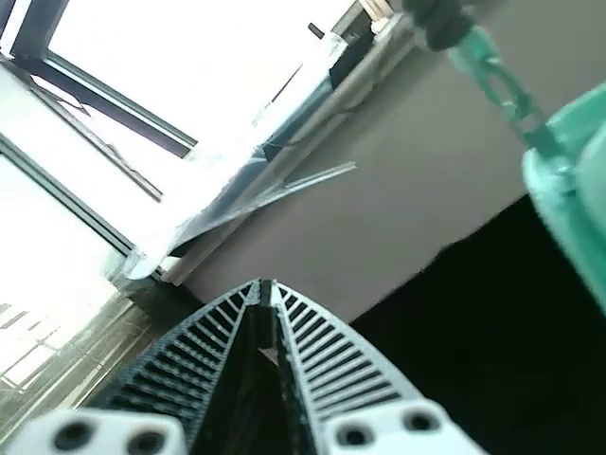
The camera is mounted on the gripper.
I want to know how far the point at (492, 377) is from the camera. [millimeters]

419

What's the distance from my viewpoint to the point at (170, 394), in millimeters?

87

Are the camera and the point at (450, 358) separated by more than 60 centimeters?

nope

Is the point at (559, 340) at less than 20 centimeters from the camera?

nope

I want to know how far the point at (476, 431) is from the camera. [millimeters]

387

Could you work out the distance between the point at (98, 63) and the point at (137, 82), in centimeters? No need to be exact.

9

